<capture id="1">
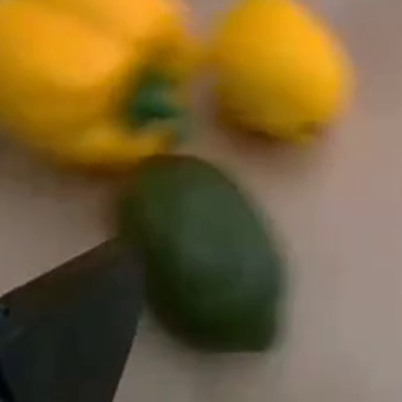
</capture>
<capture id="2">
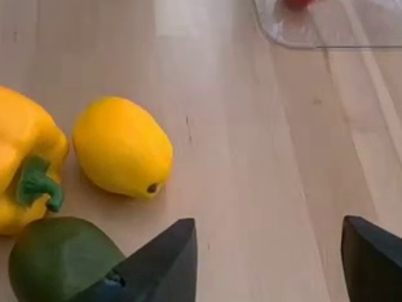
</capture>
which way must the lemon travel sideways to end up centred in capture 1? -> Left.
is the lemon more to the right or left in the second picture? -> Left.
